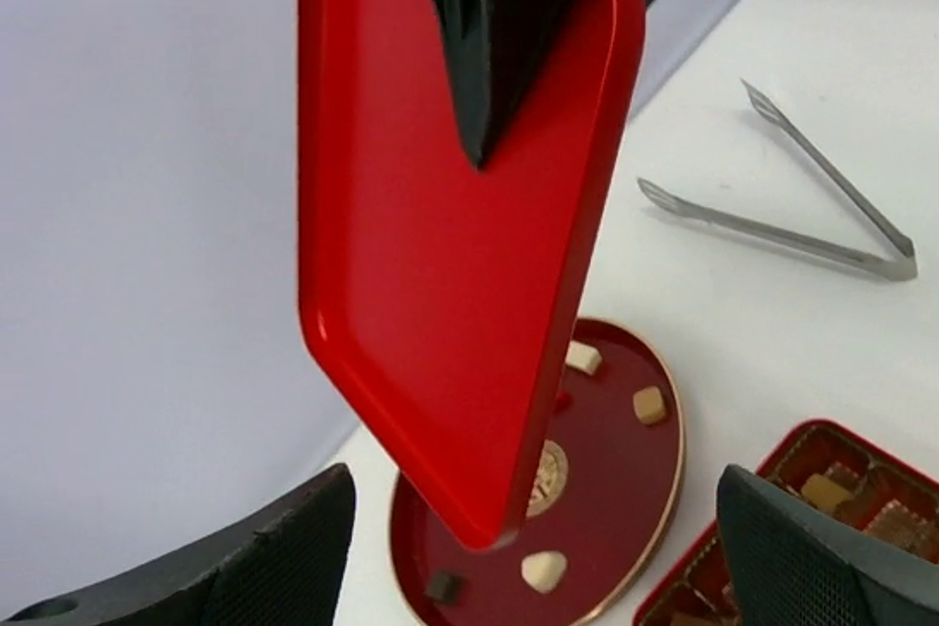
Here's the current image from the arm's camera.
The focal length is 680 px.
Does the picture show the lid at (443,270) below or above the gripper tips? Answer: Above
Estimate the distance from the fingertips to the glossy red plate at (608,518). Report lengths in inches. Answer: 15.1in
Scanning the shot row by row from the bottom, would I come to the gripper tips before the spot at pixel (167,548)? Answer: No
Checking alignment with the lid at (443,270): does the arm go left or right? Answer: Left
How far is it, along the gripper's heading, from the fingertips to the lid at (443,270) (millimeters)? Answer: 112mm
